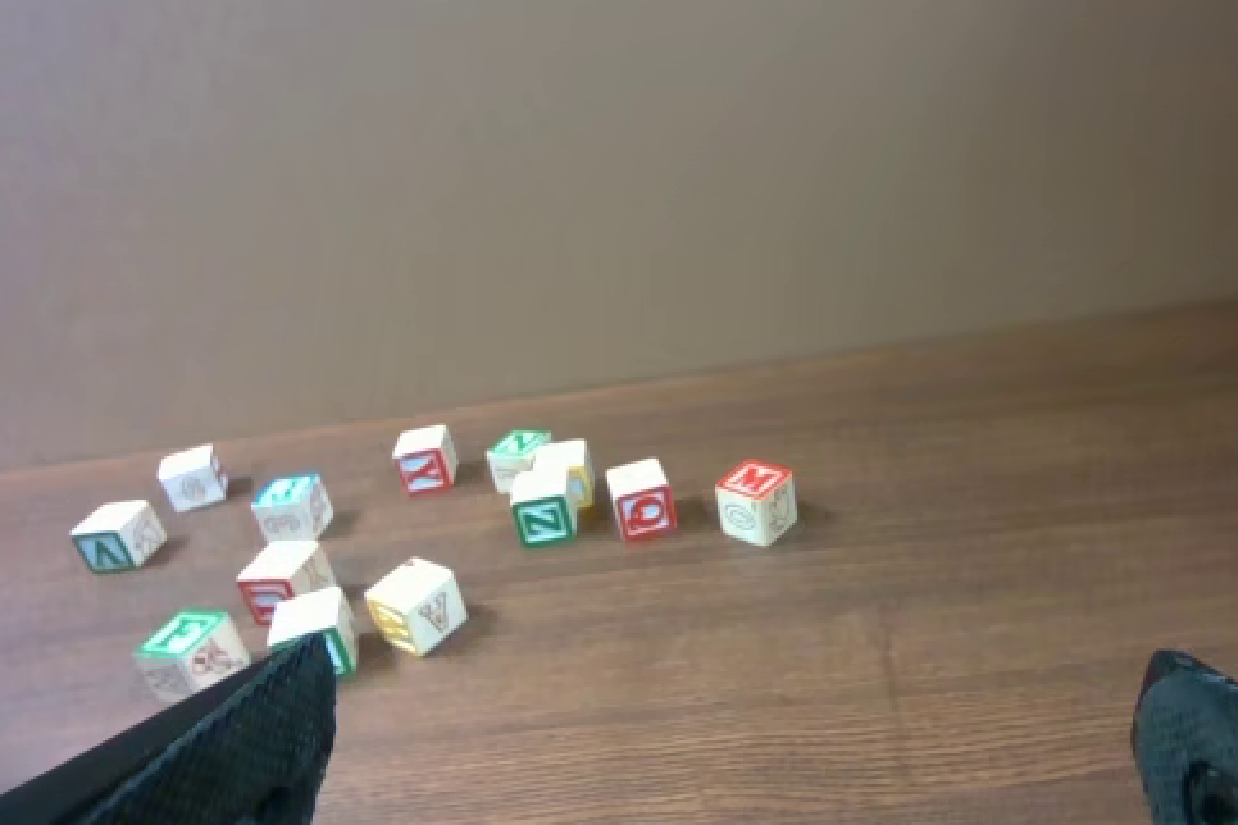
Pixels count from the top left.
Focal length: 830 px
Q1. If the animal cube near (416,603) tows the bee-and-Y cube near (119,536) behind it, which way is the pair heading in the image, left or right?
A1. right

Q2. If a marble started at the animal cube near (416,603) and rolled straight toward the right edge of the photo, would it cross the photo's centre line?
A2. yes

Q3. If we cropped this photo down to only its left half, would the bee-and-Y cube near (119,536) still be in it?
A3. yes

